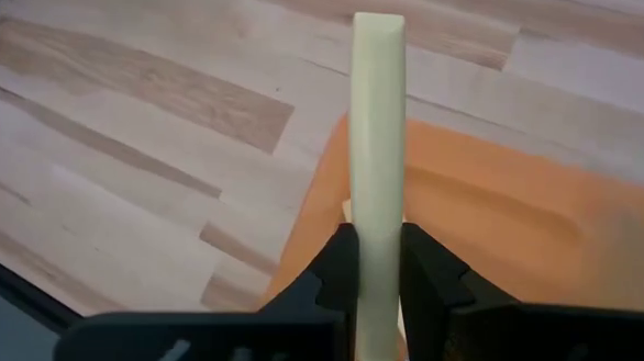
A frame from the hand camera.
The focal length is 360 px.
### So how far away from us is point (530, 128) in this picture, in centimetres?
26.1 centimetres

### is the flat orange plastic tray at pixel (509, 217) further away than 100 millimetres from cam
yes

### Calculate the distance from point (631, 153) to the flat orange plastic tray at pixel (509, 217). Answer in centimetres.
9.8 centimetres

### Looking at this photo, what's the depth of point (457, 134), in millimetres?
272 millimetres

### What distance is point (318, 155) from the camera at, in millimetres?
293 millimetres

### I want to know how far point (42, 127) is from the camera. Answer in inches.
14.4 inches

